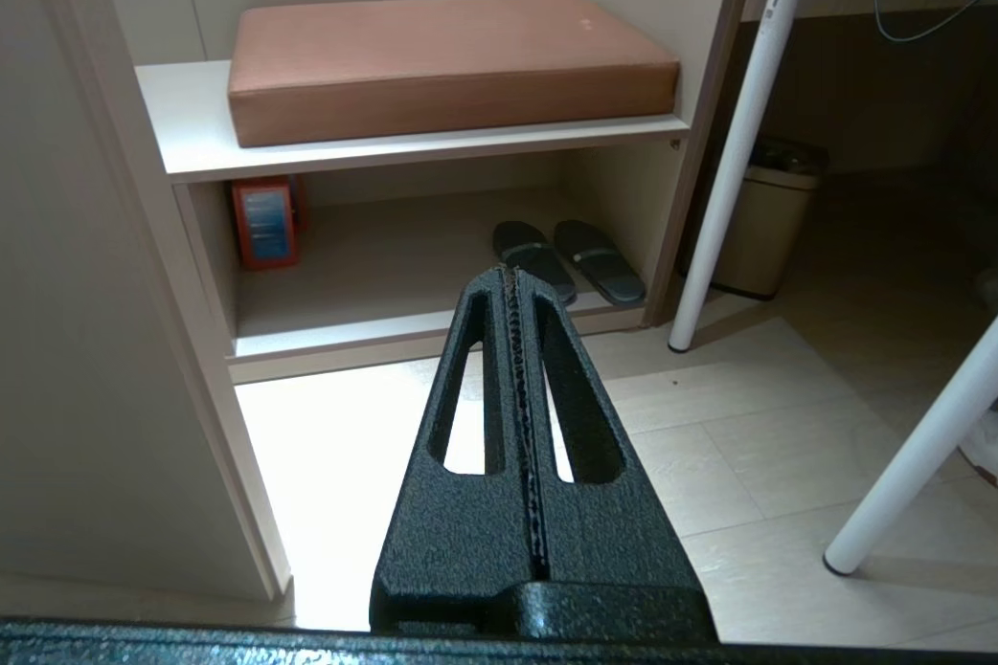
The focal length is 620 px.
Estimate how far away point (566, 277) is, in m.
1.239
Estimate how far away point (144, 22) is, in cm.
118.6
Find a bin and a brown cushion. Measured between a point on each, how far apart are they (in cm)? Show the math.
Bin: at (786, 166), depth ≈ 119.3 cm
Brown cushion: at (352, 70), depth ≈ 92.3 cm
Gap in the image plane ≈ 80.3 cm
Depth gap = 119.3 − 92.3 = 27.0 cm
Straight-line distance = √(gap in the image plane² + depth gap²) = √(80.3² + 27.0²) = 84.7 cm
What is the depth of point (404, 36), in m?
1.046
